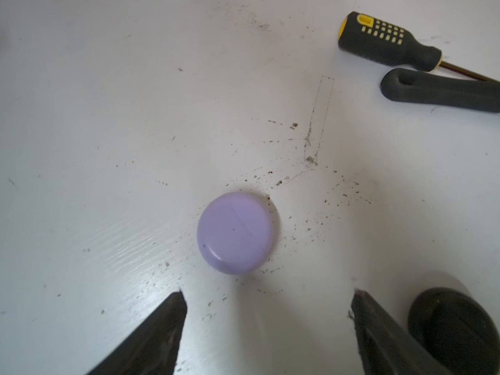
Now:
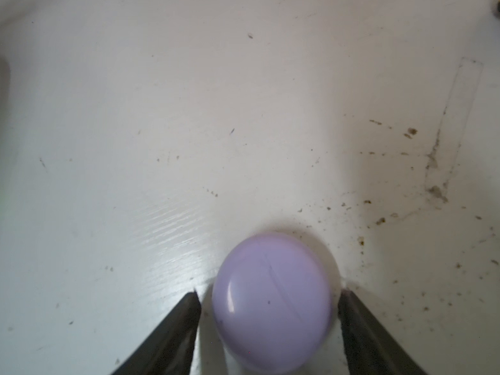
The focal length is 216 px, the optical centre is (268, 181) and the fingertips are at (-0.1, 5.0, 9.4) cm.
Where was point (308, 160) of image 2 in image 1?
[230, 151]
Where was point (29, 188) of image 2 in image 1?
[1, 204]
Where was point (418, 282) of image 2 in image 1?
[303, 214]
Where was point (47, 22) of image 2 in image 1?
out of view
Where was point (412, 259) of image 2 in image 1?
[299, 202]
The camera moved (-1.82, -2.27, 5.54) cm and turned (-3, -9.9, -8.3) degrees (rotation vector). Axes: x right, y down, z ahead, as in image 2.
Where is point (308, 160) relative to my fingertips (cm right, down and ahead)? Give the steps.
Match in image 1: (230, 151)
Lens distortion: small
Without the rotation = (230, 151) rotated by (3, 9.9, 8.3) degrees = (273, 137)
Parallax in x = 273 - 308 = -35 px
Pixels from centre = 273 - 268 = 5 px
Depth = (focal length × move right - pixels from centre × move ahead) / parallax = (216 × (-1.82) - 5 × 5.54) / (-35) = (-393.12 - 27.7) / (-35) = -420.82 / (-35) = 12.0 cm
Right of the camera = (x - centre x) × depth / focal length = (308 - 268) × 12.0 / 216 = 2.2 cm
Down from the camera = (y - centre y) × depth / focal length = (160 - 181) × 12.0 / 216 = -1.2 cm
From the fingertips = (right, down, depth) - fingertips = (2.2, -1.2, 12.0) - (-0.1, 5.0, 9.4) = (2.3, -6.2, 2.6) cm
Would closing now pinch that exact spot? no
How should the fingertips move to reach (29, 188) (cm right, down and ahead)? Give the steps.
Match in image 1: (1, 204)
Lens distortion: small
Without the rotation = (1, 204) rotated by (3, 9.9, 8.3) degrees = (80, 160)
Parallax in x = 80 - 29 = 51 px
Pixels from centre = 80 - 268 = -188 px
Depth = (focal length × move right - pixels from centre × move ahead) / parallax = (216 × (-1.82) - (-188) × 5.54) / 51 = (-393.12 - (-1041.52)) / 51 = 648.4 / 51 = 12.7 cm
Right of the camera = (x - centre x) × depth / focal length = (29 - 268) × 12.7 / 216 = -14.1 cm
Down from the camera = (y - centre y) × depth / focal length = (188 - 181) × 12.7 / 216 = 0.4 cm
From the fingertips = (right, down, depth) - fingertips = (-14.1, 0.4, 12.7) - (-0.1, 5.0, 9.4) = (-14.0, -4.6, 3.3) cm
Would closing now pinch that exact spot? no
